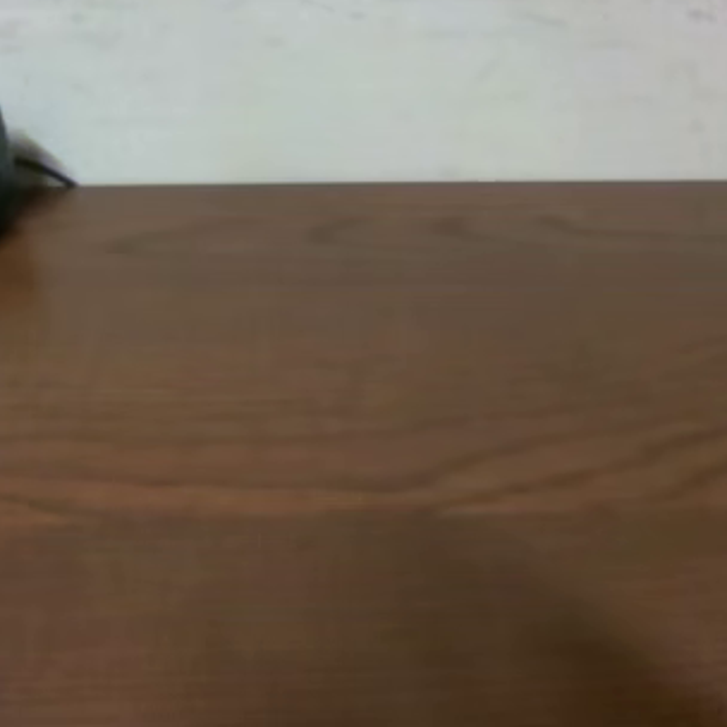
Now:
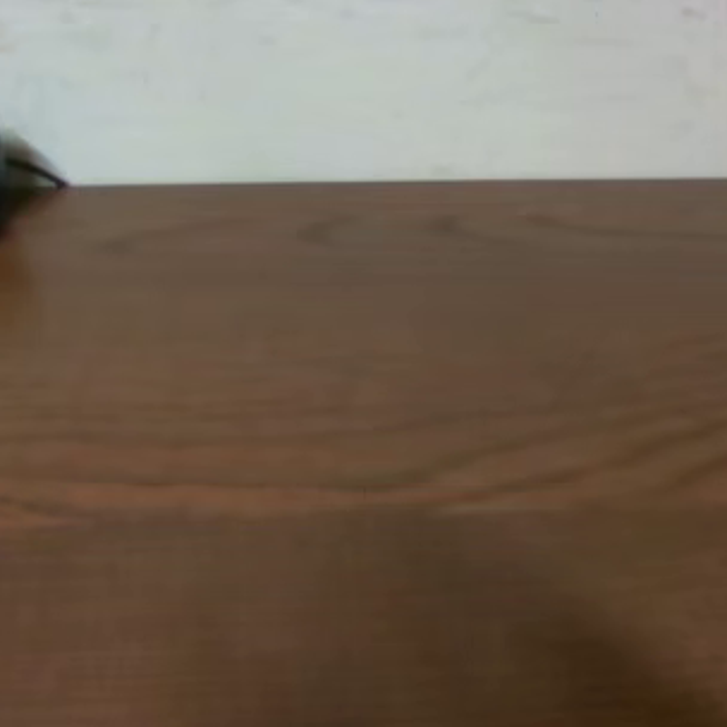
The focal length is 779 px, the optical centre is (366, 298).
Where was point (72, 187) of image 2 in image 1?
[81, 187]
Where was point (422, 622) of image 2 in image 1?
[429, 624]
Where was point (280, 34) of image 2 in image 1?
[289, 35]
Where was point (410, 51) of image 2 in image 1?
[418, 52]
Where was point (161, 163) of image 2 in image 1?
[169, 164]
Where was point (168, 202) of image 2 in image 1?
[176, 202]
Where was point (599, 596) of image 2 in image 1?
[606, 599]
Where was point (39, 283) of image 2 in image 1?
[47, 282]
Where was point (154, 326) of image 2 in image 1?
[161, 326]
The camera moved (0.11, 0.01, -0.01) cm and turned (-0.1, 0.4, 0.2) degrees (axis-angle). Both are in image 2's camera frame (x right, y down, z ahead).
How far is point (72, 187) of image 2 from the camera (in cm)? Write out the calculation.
In image 1: (81, 187)
Lens distortion: small
With the camera's turn undone = (81, 187) rotated by (0.1, -0.4, -0.2) degrees = (74, 186)
Shift in x = 74 − 72 = 2 px, too small to triangulate
Estimated depth ≈ 59.1 cm
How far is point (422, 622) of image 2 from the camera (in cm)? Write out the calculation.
In image 1: (429, 624)
Lens distortion: small
With the camera's turn undone = (429, 624) rotated by (0.1, -0.4, -0.2) degrees = (425, 622)
Shift in x = 425 − 422 = 3 px, too small to triangulate
Estimated depth ≈ 26.9 cm
